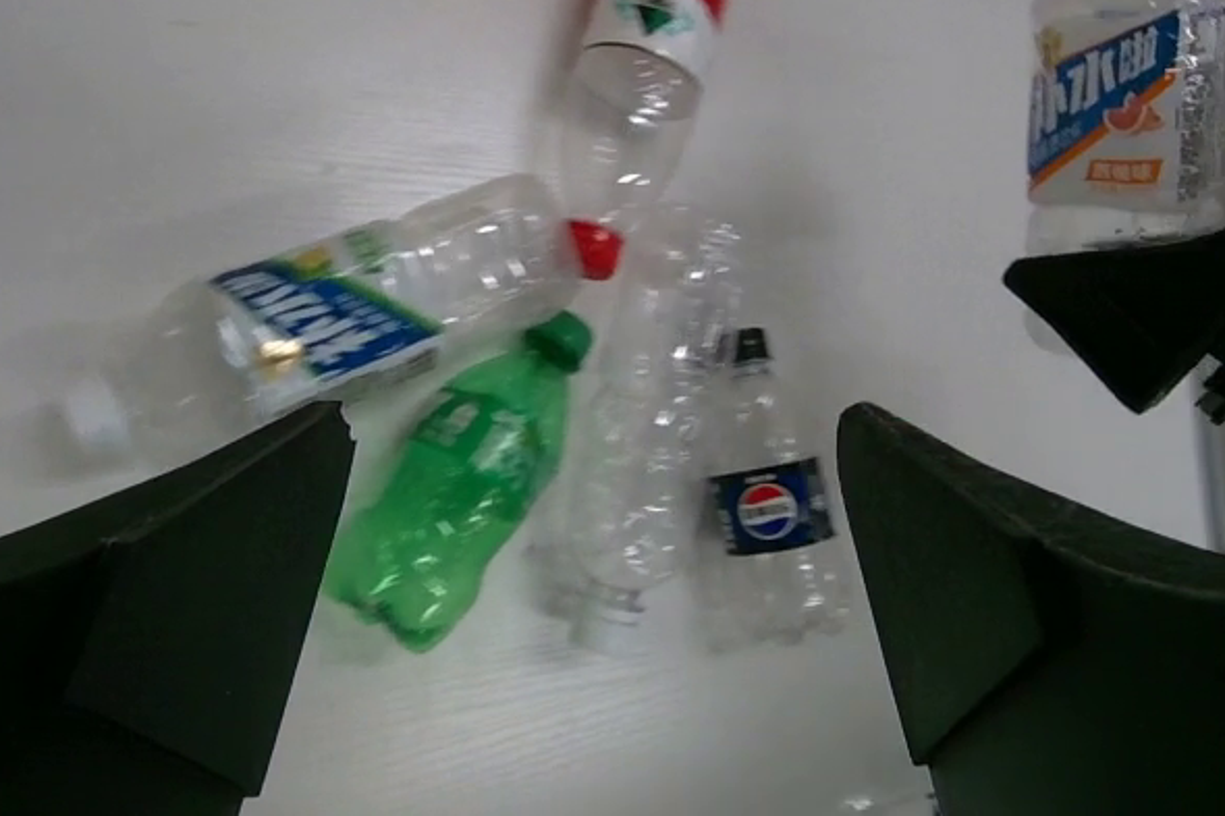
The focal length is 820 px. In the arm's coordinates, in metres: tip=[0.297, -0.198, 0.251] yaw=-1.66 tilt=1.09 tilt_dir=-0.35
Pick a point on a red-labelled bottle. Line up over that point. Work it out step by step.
Red-labelled bottle: at (655, 21)
Spot straight below the gripper: (376, 434)
Gap right in the image ≈ 0.110 m
Gap up in the image ≈ 0.189 m
Image right, in the arm's axes = (cos(yaw), sin(yaw)) = (cos(-1.66), sin(-1.66)) = (-0.089, -0.996)
Image up, in the arm's axes = (-sin(yaw), cos(yaw)) = (0.996, -0.089)
Move = gap right × image right + gap up × image up = 0.110 × (-0.089, -0.996) + 0.189 × (0.996, -0.089) = (0.178, -0.126) m
New position = tip + move = (0.297, -0.198) + (0.178, -0.126) = (0.475, -0.324) m
Length of the move = √(0.178² + (-0.126)²) = 0.218 m
Lined up to begin with (within 0.02 m)? 0.218 ≥ 0.02, so no
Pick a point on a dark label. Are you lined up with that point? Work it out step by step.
Dark label: at (771, 505)
Spot straight below the gripper: (376, 434)
Gap right in the image ≈ 0.179 m
Gap up in the image ≈ -0.035 m
Image right, in the arm's axes = (cos(yaw), sin(yaw)) = (cos(-1.66), sin(-1.66)) = (-0.089, -0.996)
Image up, in the arm's axes = (-sin(yaw), cos(yaw)) = (0.996, -0.089)
Move = gap right × image right + gap up × image up = 0.179 × (-0.089, -0.996) + (-0.035) × (0.996, -0.089) = (-0.051, -0.175) m
New position = tip + move = (0.297, -0.198) + (-0.051, -0.175) = (0.246, -0.373) m
Length of the move = √((-0.051)² + (-0.175)²) = 0.182 m
Lined up (within 0.02 m)? 0.182 ≥ 0.02, so no
